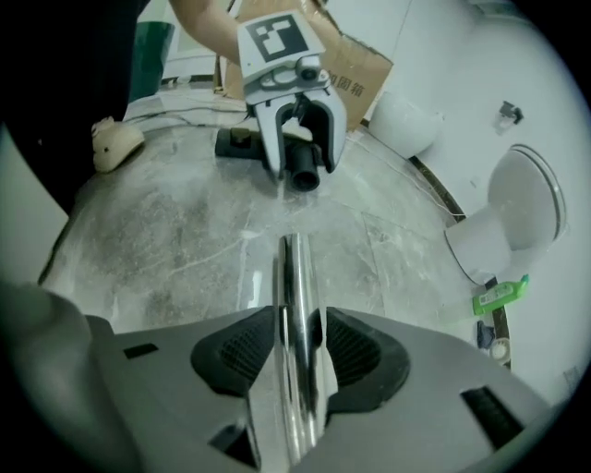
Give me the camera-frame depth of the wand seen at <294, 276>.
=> It's 11.6 centimetres away.
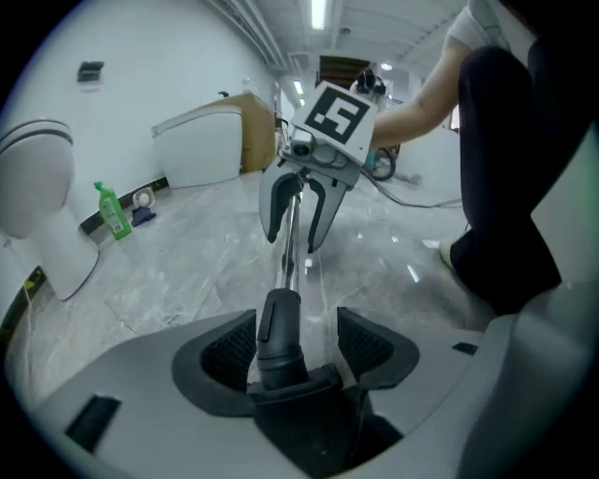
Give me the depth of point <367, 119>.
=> It's 10.9 centimetres away.
